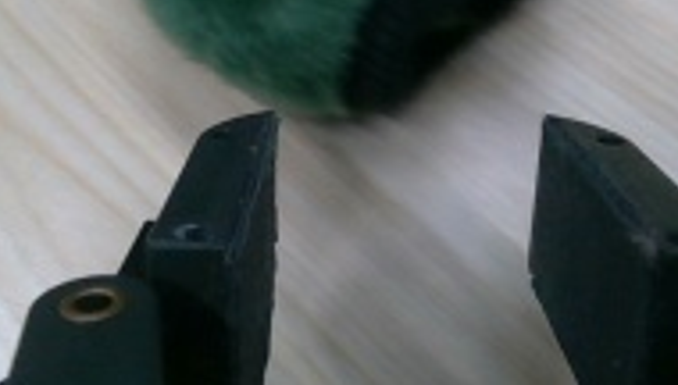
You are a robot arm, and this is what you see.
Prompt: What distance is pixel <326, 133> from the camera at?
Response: The estimated depth of pixel <326, 133> from the camera is 13.4cm.

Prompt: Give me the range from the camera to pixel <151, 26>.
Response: The estimated depth of pixel <151, 26> from the camera is 14.7cm.

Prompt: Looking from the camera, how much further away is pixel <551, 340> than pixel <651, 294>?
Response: Subtracting the depth of pixel <651, 294> from that of pixel <551, 340> gives 4.7cm.

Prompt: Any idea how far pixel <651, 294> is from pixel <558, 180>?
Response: In the real scene, pixel <651, 294> and pixel <558, 180> are separated by 2.2cm, point to point.

